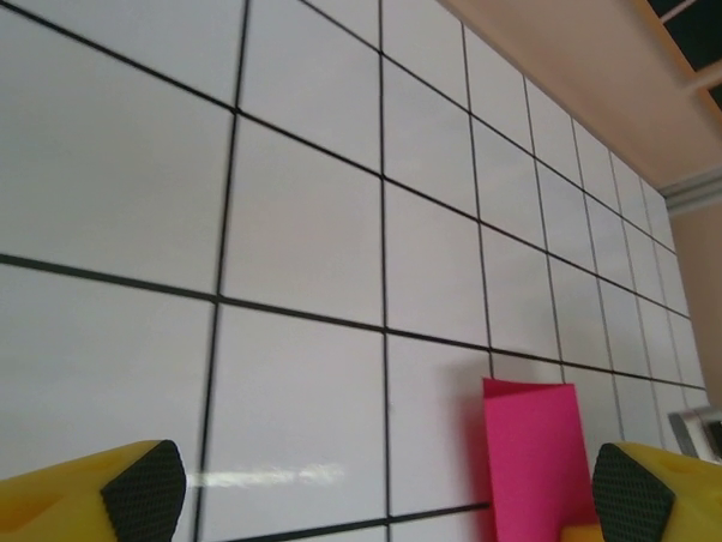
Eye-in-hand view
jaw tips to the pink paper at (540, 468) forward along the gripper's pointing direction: 14.3 cm
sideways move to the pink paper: Right: 9.5 cm
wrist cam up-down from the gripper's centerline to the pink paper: Down: 15.5 cm
